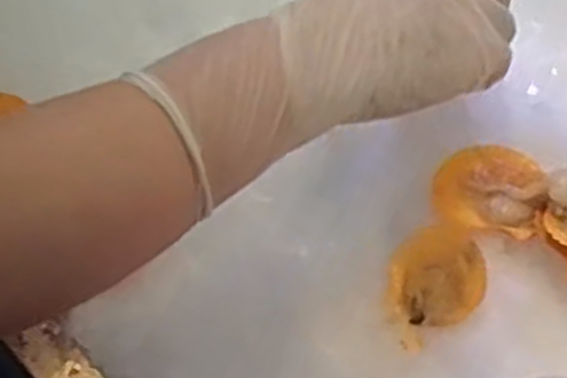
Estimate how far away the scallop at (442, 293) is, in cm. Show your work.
Endpoints: (420, 228), (420, 346)
Real size ≈ 6.2 cm
Size in the image = 346 - 228 = 118 px
Focal length ≈ 910 px
Depth = focal length * real size / size in the image = 910 * 6.2 / 118 = 47.8 cm
